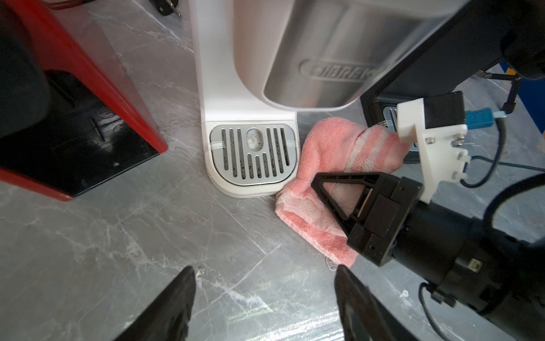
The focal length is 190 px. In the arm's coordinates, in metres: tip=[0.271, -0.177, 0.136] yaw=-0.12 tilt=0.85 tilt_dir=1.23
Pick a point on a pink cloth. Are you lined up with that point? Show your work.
Pink cloth: at (343, 147)
Where the gripper would land, going straight down: (239, 257)
Error right in the picture: about 0.107 m
Error up in the picture: about 0.109 m
Picture right, in the arm's axes = (cos(yaw), sin(yaw)) = (cos(-0.12), sin(-0.12)) = (0.993, -0.120)
Picture up, in the arm's axes = (-sin(yaw), cos(yaw)) = (0.120, 0.993)
Move = error right * picture right + error up * picture up = 0.107 * (0.993, -0.120) + 0.109 * (0.120, 0.993) = (0.119, 0.095) m
Goal = tip + move = (0.271, -0.177) + (0.119, 0.095) = (0.390, -0.082) m
Length of the move = sqrt(0.119^2 + 0.095^2) = 0.152 m
Lined up (within 0.02 m)? 0.152 >= 0.02, so no
